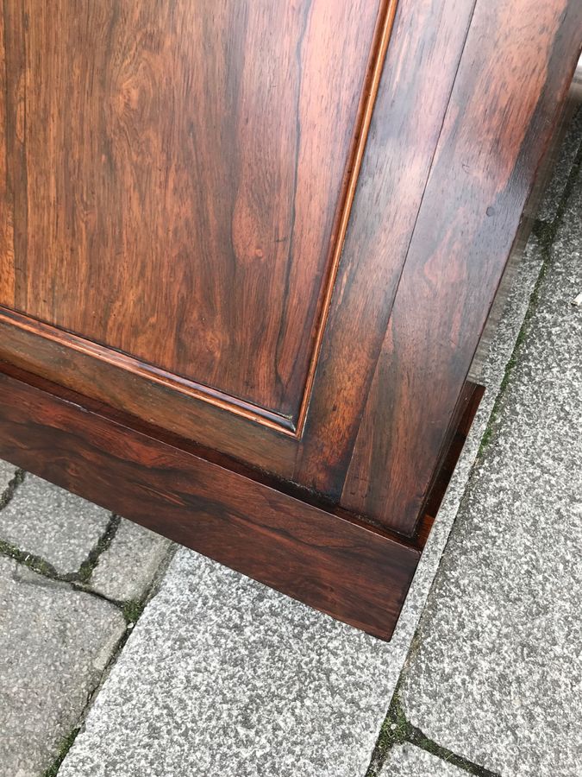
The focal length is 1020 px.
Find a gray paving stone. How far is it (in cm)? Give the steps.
Location: (129, 563)
Endpoints: (104, 595), (153, 532)
Size in the image = sqrt((153 - 104)^2 + (595 - 532)^2) = 80 px
Actual size ≈ 7.0 cm
Distance from the camera = focal length * actual size / size in the image = 1020 * 7.0 / 80 = 89.2 cm
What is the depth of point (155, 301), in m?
0.734
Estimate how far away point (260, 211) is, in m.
0.679
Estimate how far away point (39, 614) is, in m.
0.862
